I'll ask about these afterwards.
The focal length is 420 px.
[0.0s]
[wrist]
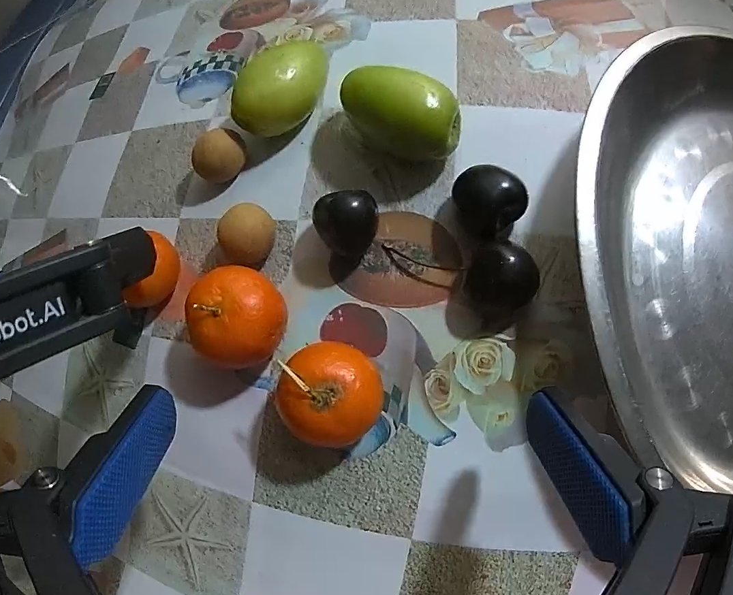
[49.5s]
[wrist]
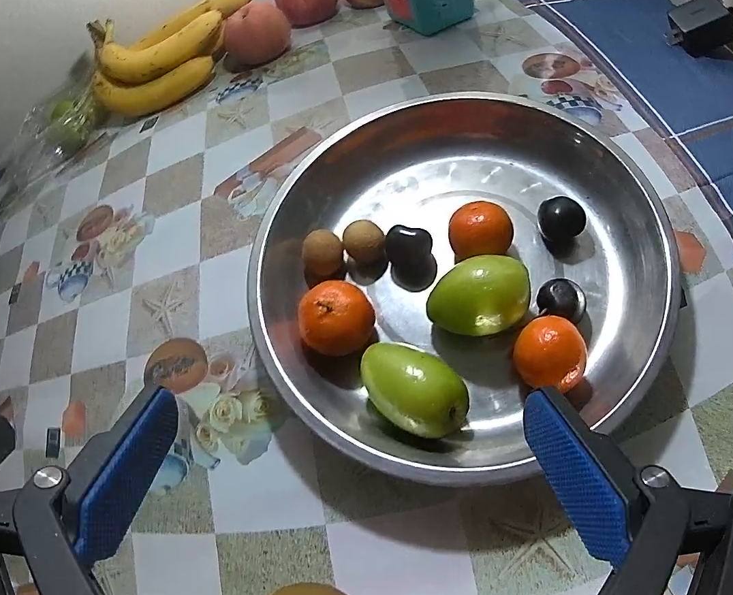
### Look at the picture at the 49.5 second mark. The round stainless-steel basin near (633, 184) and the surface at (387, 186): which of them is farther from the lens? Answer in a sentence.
As for the round stainless-steel basin near (633, 184) and the surface at (387, 186), the farther away is the surface at (387, 186).

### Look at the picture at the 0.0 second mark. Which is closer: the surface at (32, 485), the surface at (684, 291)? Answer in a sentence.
Of the surface at (32, 485) and the surface at (684, 291), the camera is closer to the surface at (32, 485).

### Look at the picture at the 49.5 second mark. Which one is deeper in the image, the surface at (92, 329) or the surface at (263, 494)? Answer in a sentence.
Measured from the camera, the farther of the surface at (263, 494) and the surface at (92, 329) is the surface at (92, 329).

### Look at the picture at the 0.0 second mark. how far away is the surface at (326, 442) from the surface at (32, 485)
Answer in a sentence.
The segment joining the surface at (32, 485) and the surface at (326, 442) has a length of 9 cm.

